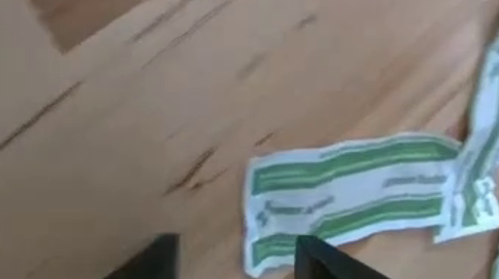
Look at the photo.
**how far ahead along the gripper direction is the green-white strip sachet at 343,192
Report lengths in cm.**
1.6 centimeters.

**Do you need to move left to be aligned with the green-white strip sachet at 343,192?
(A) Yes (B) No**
B

